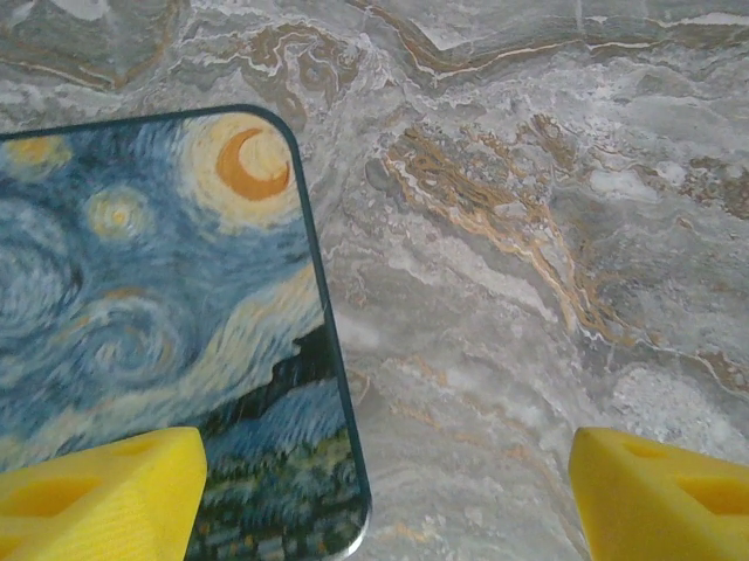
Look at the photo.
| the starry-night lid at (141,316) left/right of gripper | left |
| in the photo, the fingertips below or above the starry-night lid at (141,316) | below |
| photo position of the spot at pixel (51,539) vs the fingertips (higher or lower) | lower |
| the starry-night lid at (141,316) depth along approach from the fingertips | 3.2 cm |
